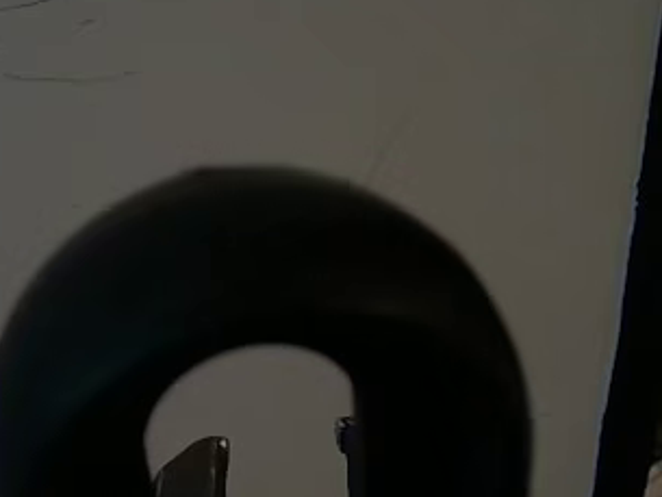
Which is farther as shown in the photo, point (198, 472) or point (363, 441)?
point (198, 472)

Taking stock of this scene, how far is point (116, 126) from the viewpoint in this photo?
290 mm

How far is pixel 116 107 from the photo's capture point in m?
0.287

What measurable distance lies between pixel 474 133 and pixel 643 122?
0.270 feet

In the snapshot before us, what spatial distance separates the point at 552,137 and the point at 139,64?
0.578ft

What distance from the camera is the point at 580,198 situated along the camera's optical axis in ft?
1.302

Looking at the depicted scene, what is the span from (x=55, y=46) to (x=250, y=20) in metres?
0.065

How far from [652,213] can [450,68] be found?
128 mm

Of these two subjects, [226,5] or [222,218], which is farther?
[226,5]

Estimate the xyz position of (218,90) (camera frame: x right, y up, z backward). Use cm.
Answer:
(-3.9, 5.4, -30.1)

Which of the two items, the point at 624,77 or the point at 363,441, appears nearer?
the point at 363,441

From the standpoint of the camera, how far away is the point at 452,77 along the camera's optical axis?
0.341 metres

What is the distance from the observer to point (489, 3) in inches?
13.16

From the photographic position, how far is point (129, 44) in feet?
0.920

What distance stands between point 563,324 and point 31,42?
10.87 inches

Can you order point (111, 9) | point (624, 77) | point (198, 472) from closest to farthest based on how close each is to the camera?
point (198, 472) < point (111, 9) < point (624, 77)

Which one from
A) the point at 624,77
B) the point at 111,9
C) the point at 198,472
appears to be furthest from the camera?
the point at 624,77

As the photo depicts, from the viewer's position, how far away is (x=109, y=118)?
288mm

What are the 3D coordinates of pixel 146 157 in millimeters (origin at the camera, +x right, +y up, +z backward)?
(-64, 31, -299)

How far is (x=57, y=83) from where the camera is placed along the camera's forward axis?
0.275 m

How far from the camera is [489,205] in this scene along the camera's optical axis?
37.7cm

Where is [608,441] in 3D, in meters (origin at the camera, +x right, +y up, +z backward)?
(0.142, -0.101, -0.471)

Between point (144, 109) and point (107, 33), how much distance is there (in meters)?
0.028
